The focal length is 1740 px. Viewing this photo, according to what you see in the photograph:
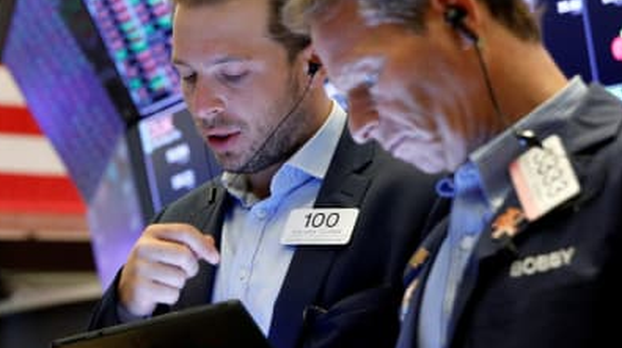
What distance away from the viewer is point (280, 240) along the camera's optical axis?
2.56 meters

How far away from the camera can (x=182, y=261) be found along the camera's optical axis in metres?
2.46

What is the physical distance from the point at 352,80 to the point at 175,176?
300 cm

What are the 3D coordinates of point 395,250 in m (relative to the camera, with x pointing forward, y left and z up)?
(2.43, -0.12, -0.11)

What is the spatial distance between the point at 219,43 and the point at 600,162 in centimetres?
86

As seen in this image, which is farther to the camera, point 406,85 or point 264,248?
point 264,248

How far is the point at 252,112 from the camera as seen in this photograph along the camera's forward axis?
2.61 meters

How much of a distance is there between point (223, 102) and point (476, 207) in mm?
662

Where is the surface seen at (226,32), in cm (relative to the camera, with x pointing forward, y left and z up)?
(260, 13, 21)

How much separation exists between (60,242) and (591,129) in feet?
22.4

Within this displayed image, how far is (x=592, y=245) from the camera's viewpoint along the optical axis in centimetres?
183

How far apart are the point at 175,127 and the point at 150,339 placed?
9.00ft

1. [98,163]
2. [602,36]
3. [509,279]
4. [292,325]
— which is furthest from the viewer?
[98,163]

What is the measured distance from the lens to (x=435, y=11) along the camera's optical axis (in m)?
1.95

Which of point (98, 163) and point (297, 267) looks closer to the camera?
point (297, 267)

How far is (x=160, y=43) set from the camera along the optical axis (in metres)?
4.94

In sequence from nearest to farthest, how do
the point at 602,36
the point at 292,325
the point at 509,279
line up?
the point at 509,279
the point at 292,325
the point at 602,36

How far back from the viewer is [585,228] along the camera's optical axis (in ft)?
6.07

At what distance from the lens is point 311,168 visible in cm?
260

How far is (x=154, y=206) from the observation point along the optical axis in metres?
5.14

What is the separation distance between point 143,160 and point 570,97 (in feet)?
10.7

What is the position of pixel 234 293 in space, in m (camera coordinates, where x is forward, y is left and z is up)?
(2.61, 0.11, -0.18)
